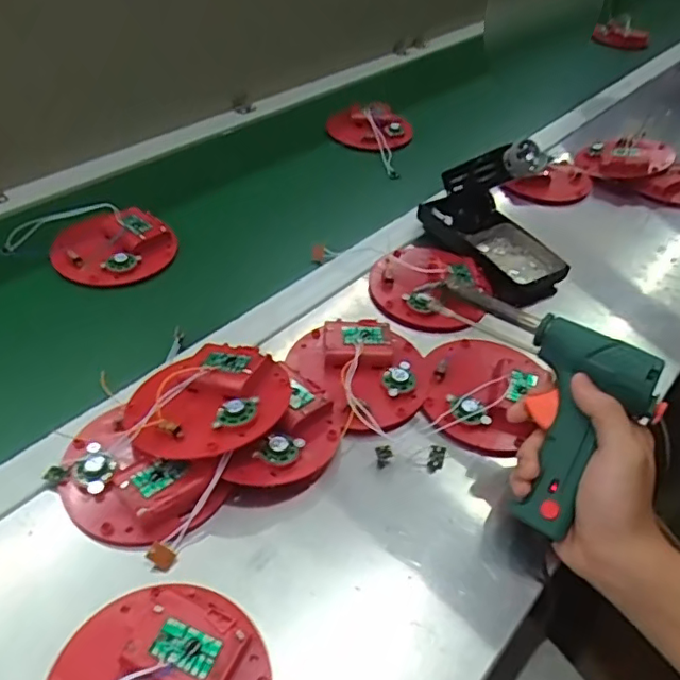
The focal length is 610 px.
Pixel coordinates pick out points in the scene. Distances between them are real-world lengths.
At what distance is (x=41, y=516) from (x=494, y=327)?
0.353m

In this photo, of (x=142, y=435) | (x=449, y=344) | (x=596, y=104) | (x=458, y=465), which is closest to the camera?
(x=142, y=435)

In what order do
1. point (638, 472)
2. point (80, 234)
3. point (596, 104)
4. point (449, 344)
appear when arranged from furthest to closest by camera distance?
point (596, 104), point (80, 234), point (449, 344), point (638, 472)

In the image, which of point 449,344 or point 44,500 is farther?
point 449,344

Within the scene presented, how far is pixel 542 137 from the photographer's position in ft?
3.272

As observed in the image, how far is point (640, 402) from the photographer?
0.410m

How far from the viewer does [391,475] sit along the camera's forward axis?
0.464m

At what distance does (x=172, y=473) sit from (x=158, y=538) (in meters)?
0.043

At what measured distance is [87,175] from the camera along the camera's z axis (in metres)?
1.056

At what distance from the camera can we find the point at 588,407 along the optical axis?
0.401m

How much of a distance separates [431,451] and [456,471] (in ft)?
0.077

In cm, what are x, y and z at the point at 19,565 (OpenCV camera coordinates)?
(-20.8, 14.7, 39.8)

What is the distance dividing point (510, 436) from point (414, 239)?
12.34 inches

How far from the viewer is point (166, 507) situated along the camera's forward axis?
0.406 m

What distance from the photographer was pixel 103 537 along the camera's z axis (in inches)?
15.87

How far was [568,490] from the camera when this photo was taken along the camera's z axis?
0.403 metres

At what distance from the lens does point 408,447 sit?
18.52 inches

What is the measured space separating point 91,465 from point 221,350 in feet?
0.426

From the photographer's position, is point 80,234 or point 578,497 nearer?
point 578,497

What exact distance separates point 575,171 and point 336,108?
1.190 feet

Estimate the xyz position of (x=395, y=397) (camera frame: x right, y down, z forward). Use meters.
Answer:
(0.046, 0.048, 0.506)

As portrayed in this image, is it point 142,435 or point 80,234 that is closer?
point 142,435

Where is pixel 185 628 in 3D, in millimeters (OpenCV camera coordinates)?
(-88, 164, 347)
